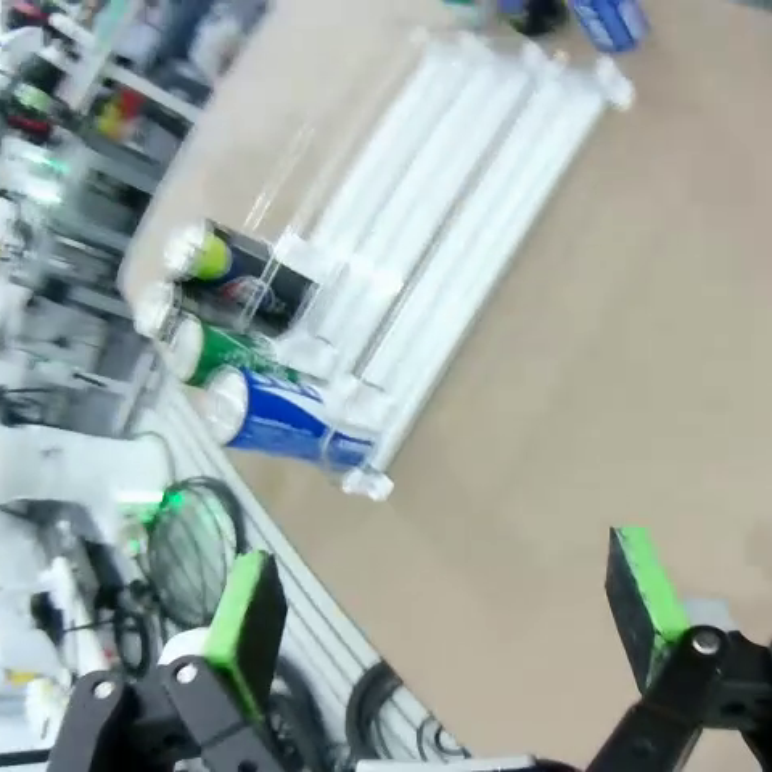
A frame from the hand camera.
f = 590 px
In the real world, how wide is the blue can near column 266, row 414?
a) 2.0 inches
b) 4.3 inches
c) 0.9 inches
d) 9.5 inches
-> a) 2.0 inches
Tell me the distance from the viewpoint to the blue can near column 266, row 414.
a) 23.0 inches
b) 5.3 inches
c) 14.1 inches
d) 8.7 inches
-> c) 14.1 inches
